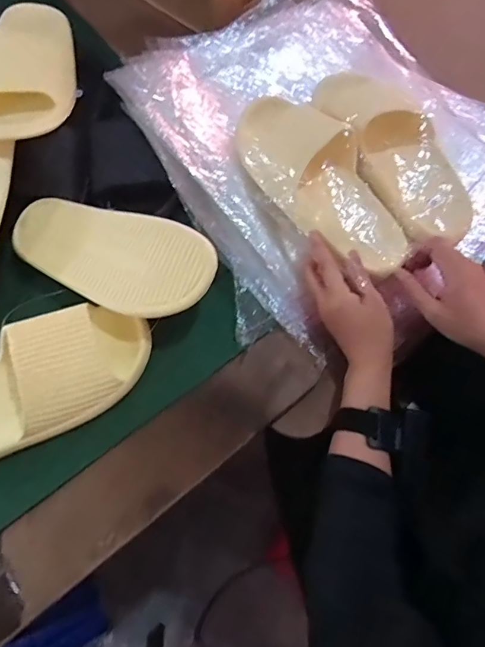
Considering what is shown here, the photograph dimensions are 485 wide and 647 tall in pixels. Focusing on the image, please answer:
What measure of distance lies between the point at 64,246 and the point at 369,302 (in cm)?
32.1

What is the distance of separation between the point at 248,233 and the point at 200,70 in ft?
0.746

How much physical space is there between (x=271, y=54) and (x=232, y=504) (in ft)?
2.960

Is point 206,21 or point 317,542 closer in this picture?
point 317,542

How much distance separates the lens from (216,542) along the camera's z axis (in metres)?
1.017

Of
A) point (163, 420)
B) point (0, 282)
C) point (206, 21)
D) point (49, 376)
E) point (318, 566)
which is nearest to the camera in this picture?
point (318, 566)

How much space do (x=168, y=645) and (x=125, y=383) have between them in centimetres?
75.8

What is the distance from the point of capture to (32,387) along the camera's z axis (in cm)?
42.4

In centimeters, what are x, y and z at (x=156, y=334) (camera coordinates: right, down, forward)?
(-9.3, 1.0, 49.7)

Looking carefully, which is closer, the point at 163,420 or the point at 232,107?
the point at 163,420

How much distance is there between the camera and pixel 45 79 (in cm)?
48.8

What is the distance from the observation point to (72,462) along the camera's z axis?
460mm

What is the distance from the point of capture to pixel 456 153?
49.7cm

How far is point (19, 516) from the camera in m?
0.446

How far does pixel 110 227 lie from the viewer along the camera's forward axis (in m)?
0.472

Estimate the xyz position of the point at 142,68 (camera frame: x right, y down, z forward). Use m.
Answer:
(-0.118, -0.300, 0.506)

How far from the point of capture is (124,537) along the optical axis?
1.417 feet

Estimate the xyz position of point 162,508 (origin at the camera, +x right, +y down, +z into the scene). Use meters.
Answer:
(-0.072, 0.166, 0.439)

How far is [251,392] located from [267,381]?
0.020m

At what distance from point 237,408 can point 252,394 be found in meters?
0.021

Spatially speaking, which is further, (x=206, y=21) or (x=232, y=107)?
(x=206, y=21)

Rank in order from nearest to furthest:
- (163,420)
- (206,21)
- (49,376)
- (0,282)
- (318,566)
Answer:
(318,566), (49,376), (163,420), (0,282), (206,21)

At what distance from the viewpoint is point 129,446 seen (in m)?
0.469
